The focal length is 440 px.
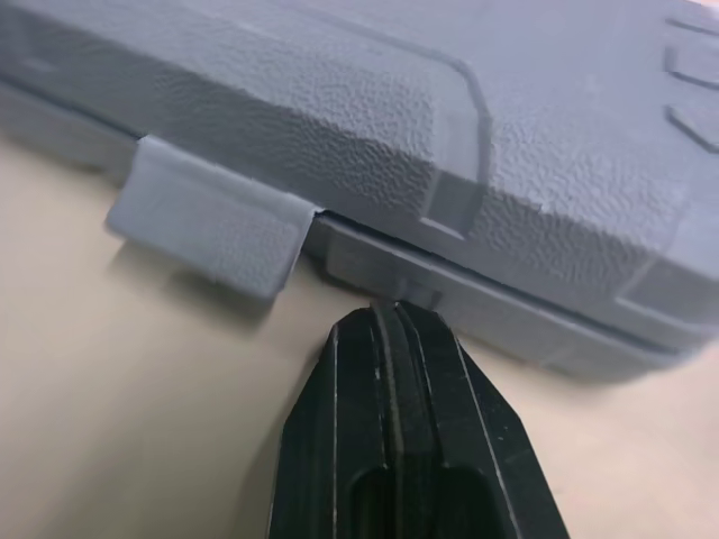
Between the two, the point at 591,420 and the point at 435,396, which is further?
the point at 591,420

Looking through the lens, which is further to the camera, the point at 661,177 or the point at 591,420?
the point at 591,420

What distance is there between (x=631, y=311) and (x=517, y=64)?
0.049 metres

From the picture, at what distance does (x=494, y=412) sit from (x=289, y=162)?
5.3 cm

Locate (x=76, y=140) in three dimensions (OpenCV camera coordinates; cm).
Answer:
(-6.4, -2.9, 9.8)

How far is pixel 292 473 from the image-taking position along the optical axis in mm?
56

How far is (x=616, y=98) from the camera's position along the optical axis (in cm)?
8.0

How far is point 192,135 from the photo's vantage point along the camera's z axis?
83mm

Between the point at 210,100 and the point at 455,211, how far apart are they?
1.81 inches

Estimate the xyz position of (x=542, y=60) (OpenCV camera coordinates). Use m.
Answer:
(0.035, -0.040, 0.083)

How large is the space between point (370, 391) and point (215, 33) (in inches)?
2.60

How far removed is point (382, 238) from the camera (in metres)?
0.083

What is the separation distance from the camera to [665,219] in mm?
65

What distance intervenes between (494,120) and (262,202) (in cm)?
4.4

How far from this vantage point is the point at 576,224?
0.064 meters

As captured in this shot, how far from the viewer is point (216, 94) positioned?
74 millimetres

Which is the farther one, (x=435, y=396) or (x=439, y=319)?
(x=439, y=319)

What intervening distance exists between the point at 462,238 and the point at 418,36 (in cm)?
4.0

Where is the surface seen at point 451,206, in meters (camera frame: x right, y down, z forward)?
(0.015, -0.010, 0.071)

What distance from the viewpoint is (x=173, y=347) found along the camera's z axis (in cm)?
9.2

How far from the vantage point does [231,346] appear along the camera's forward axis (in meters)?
0.093
